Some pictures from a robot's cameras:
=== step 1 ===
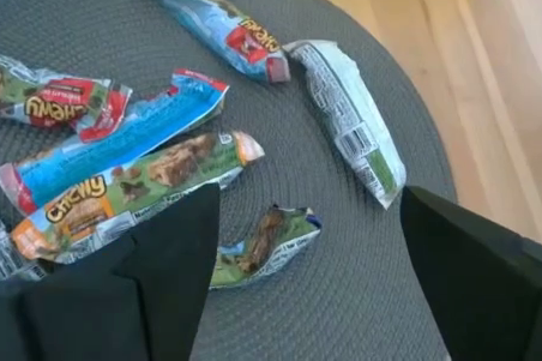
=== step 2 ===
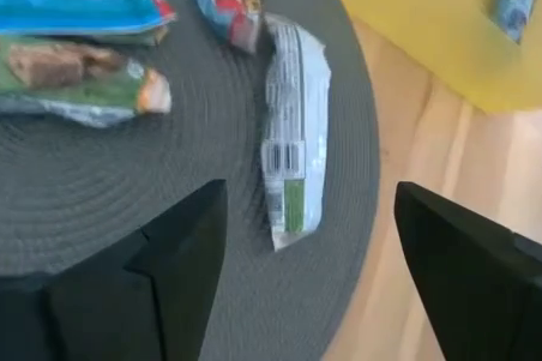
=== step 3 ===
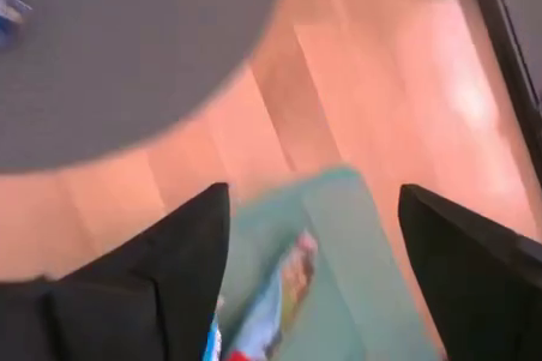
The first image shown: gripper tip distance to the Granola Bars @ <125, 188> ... 129 mm.
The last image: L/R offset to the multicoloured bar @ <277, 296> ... Left by 8 mm.
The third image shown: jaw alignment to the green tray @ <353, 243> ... Right by 54 mm, down by 129 mm.
